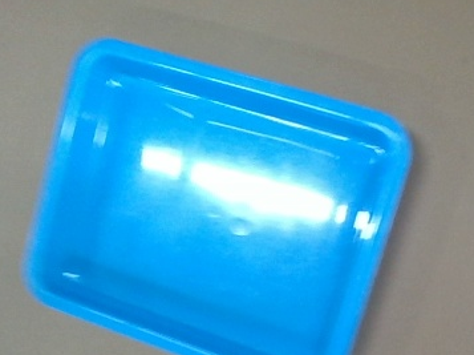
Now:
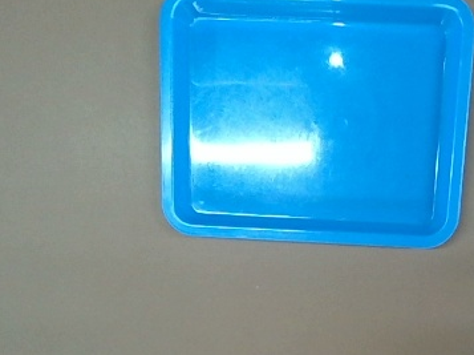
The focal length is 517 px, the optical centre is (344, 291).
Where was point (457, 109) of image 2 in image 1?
[365, 249]
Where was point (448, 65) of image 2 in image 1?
[373, 195]
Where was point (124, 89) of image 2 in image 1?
[27, 132]
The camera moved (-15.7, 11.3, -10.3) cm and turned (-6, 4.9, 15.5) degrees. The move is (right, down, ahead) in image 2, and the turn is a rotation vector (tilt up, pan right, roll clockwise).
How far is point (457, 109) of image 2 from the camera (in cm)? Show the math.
Match in image 1: (365, 249)
Lens distortion: small
Corrected for the turn = (365, 249) rotated by (6, -4.9, -15.5) degrees = (302, 196)
Parallax in x = 302 - 457 = -155 px
Pixels from centre = 302 - 344 = -42 px
Depth = (focal length * move right - pixels from centre * move ahead) / parallax = (517 * (-15.7) - (-42) * (-10.3)) / (-155) = (-8116.9 - 432.6) / (-155) = -8549.5 / (-155) = 55.2 cm
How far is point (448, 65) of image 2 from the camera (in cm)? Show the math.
Match in image 1: (373, 195)
Lens distortion: small
Corrected for the turn = (373, 195) rotated by (6, -4.9, -15.5) degrees = (295, 140)
Parallax in x = 295 - 448 = -153 px
Pixels from centre = 295 - 344 = -49 px
Depth = (focal length * move right - pixels from centre * move ahead) / parallax = (517 * (-15.7) - (-49) * (-10.3)) / (-153) = (-8116.9 - 504.7) / (-153) = -8621.6 / (-153) = 56.4 cm
